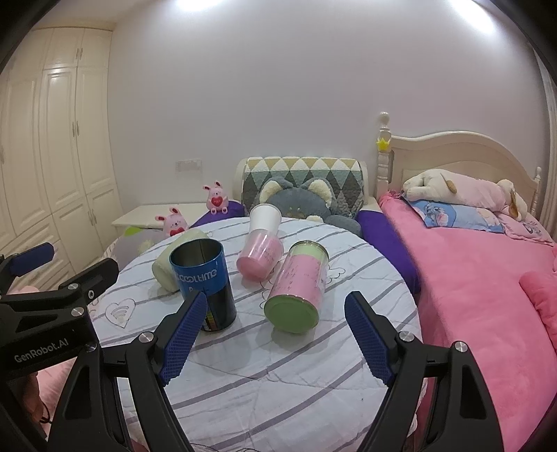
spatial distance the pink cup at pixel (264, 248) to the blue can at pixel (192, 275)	154 mm.
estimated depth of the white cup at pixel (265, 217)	447 mm.
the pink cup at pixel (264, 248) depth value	347 mm.
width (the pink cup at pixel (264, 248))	59 mm.
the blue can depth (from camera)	211 mm.
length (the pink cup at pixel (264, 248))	84 mm.
